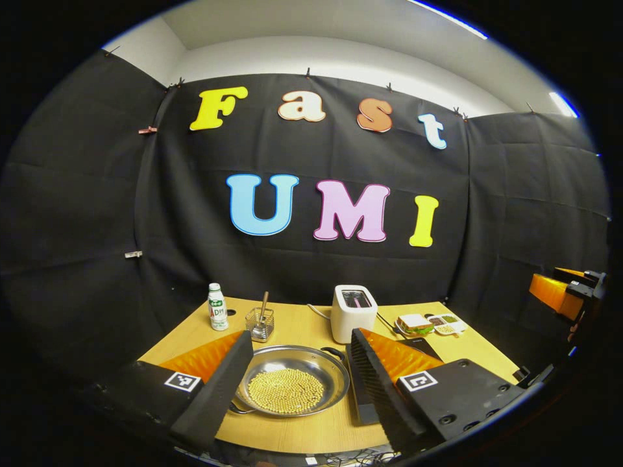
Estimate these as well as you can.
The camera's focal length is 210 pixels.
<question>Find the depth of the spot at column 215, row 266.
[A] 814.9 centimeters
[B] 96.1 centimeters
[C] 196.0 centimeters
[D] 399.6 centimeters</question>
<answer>[B]</answer>
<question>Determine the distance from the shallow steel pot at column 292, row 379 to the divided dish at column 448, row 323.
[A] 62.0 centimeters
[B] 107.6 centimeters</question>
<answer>[A]</answer>
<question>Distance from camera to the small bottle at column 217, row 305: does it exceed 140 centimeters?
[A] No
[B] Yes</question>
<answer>[A]</answer>
